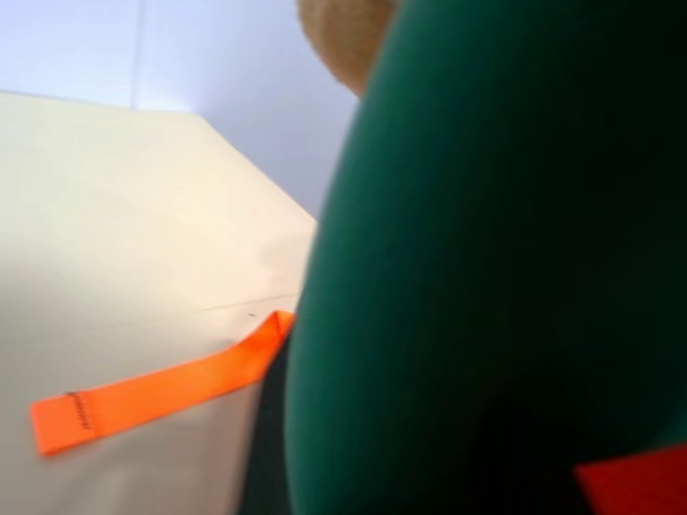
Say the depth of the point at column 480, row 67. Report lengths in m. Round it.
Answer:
0.04 metres
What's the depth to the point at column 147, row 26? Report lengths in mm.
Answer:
539 millimetres
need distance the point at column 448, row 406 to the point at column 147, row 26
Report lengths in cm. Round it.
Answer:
63 centimetres
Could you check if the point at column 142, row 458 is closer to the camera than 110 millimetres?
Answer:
no
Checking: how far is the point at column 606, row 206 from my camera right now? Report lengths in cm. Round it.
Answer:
4 centimetres
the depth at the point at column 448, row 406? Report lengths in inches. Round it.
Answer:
2 inches
